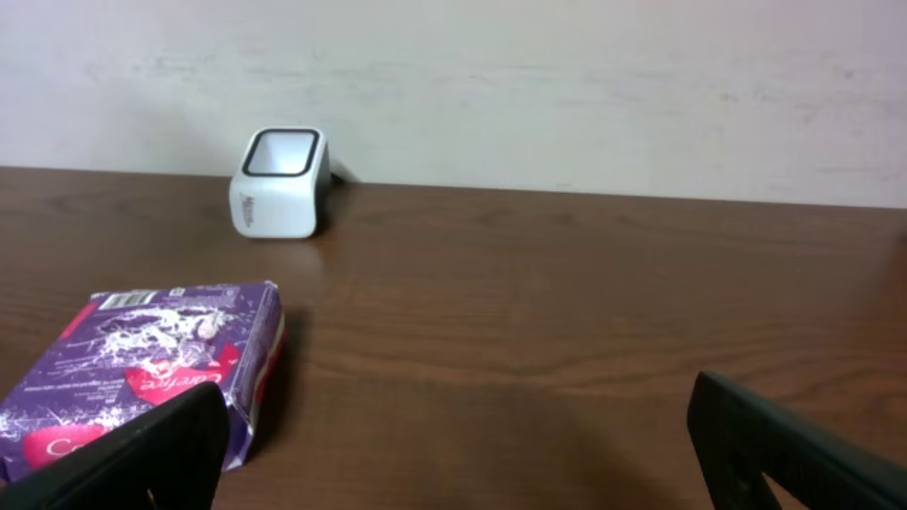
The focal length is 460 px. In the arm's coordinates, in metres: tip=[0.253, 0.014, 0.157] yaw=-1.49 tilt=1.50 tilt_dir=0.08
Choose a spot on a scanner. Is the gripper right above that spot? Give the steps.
Scanner: pixel (281, 184)
Where the gripper would land: below the picture
Gap right in the picture ≈ -0.170 m
Gap up in the picture ≈ 0.371 m
Picture right, in the arm's axes = (cos(yaw), sin(yaw)) = (cos(-1.49), sin(-1.49)) = (0.081, -0.997)
Picture up, in the arm's axes = (-sin(yaw), cos(yaw)) = (0.997, 0.081)
Move = gap right × picture right + gap up × picture up = -0.170 × (0.081, -0.997) + 0.371 × (0.997, 0.081) = (0.356, 0.200) m
Target = tip + move = (0.253, 0.014) + (0.356, 0.200) = (0.609, 0.214) m
Distance to move = √(0.356² + 0.200²) = 0.408 m
Lined up (within 0.02 m)? 0.408 ≥ 0.02, so no
